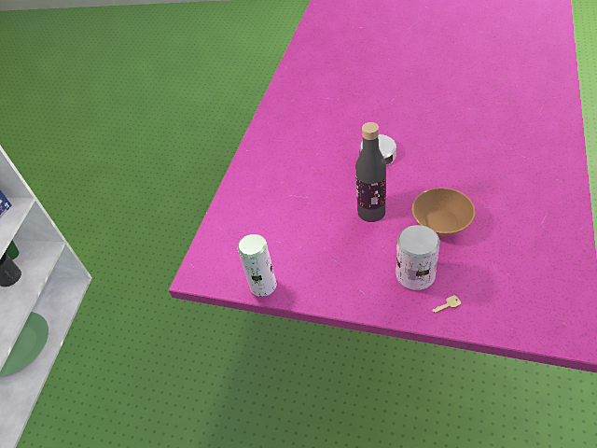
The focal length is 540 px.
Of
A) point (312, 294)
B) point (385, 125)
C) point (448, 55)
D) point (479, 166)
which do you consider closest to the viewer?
point (312, 294)

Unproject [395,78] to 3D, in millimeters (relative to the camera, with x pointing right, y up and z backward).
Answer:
(261, 392, -1464)

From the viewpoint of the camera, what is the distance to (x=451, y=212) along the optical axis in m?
1.132

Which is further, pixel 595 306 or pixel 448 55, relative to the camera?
pixel 448 55

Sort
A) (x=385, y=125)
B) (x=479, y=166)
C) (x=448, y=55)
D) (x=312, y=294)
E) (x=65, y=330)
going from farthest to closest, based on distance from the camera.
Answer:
(x=65, y=330) > (x=448, y=55) > (x=385, y=125) > (x=479, y=166) > (x=312, y=294)

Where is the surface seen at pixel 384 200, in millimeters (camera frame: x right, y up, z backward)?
(178, 49, -1115)

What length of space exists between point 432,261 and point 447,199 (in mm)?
223

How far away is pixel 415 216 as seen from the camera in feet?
3.614

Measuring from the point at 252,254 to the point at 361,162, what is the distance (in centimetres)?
27.8

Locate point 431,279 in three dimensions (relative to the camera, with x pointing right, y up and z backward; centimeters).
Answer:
(24.7, -10.3, -100.7)

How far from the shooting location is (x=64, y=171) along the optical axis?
8.206ft

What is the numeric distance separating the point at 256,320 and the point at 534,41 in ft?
3.984

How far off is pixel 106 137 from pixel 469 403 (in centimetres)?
200.9

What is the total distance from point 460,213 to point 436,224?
56 millimetres

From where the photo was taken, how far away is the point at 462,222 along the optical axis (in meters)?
1.102

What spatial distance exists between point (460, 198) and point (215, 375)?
1.028 metres

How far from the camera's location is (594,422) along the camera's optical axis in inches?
60.03

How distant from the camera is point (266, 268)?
3.252 ft

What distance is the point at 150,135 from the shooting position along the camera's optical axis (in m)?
2.602

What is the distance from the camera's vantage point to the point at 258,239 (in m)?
0.972

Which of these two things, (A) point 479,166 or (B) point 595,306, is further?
(A) point 479,166

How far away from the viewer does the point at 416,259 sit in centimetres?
94.6
